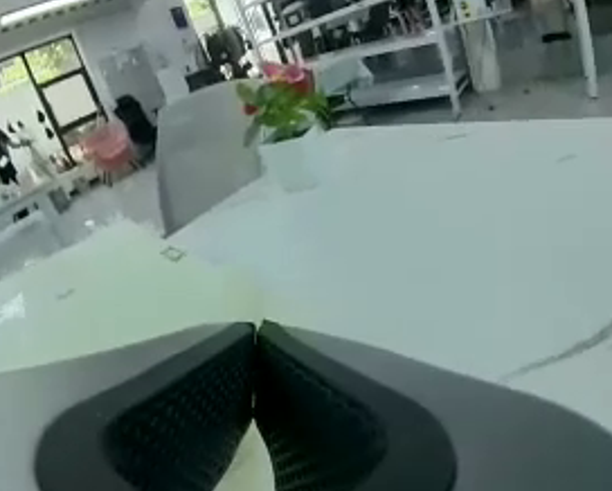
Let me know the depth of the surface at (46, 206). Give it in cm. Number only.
134.5
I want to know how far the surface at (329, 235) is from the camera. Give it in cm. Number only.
31.8
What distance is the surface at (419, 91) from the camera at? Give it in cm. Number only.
258.2
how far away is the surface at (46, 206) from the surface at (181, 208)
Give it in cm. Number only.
106.5
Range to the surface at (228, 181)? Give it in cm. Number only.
65.9
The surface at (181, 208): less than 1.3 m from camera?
yes
